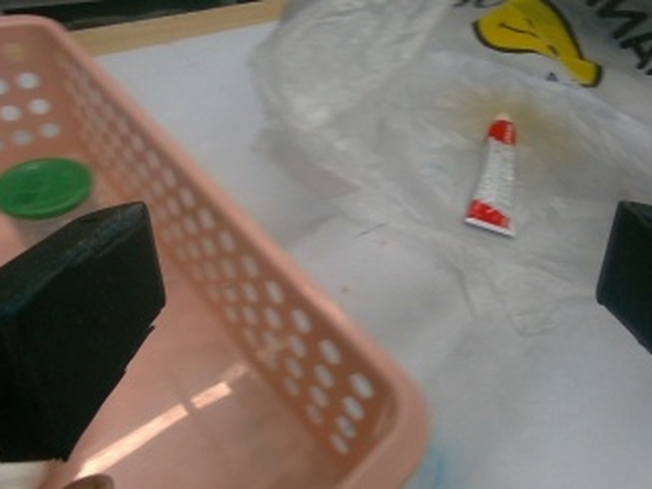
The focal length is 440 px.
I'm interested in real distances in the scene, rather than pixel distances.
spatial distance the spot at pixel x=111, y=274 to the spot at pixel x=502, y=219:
26.4 centimetres
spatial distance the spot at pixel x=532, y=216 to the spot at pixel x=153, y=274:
27.9 centimetres
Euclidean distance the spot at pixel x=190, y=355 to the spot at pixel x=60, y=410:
15.5 centimetres
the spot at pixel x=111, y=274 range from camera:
7.2 centimetres
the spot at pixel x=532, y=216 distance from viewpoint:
29.8 centimetres
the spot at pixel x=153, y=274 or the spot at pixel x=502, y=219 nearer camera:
the spot at pixel x=153, y=274
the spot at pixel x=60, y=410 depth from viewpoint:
6.1 centimetres
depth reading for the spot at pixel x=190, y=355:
21.1 centimetres
